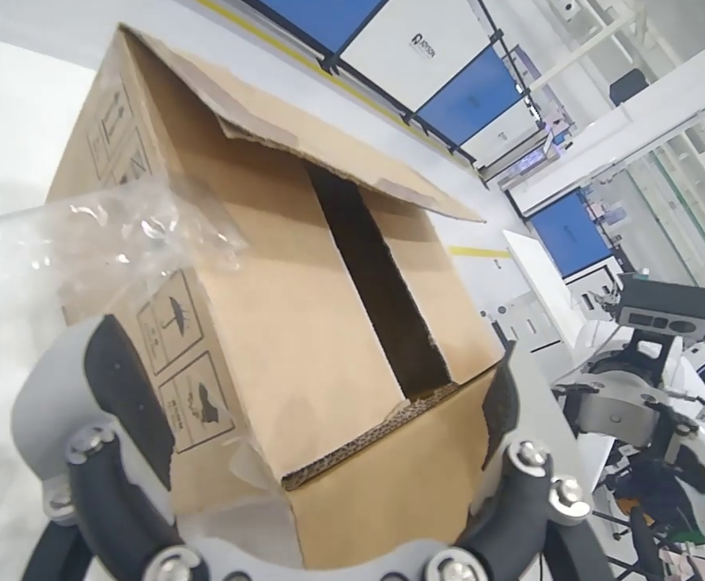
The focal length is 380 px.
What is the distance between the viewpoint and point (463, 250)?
3.436 metres

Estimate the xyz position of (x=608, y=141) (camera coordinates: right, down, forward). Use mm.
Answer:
(3092, -1801, 4892)

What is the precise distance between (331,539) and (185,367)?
0.088 metres

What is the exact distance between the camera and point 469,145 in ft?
17.131

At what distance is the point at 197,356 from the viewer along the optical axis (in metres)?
0.145

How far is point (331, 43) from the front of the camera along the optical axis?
2.843 meters

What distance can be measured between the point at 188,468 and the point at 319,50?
10.672 feet

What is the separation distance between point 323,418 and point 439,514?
0.229 feet

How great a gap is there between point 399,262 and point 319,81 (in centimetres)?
292.6

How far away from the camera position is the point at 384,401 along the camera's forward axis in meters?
0.203

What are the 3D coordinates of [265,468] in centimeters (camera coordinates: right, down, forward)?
(-3.1, 6.4, 12.8)

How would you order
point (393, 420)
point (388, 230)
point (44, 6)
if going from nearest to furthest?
point (393, 420), point (388, 230), point (44, 6)

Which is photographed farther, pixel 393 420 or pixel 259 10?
pixel 259 10

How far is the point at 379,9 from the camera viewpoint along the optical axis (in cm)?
279.8

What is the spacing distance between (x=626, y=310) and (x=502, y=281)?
372.3 centimetres

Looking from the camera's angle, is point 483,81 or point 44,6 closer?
point 44,6

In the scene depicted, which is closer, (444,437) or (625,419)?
(444,437)

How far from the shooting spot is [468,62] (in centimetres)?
376.6

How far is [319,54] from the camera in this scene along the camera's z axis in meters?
2.887

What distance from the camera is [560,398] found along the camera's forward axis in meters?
0.345

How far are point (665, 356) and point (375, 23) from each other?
10.587ft

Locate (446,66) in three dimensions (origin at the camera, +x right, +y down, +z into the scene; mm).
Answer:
(856, -2061, 3695)

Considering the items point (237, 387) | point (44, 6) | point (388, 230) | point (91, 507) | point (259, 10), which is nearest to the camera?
point (91, 507)
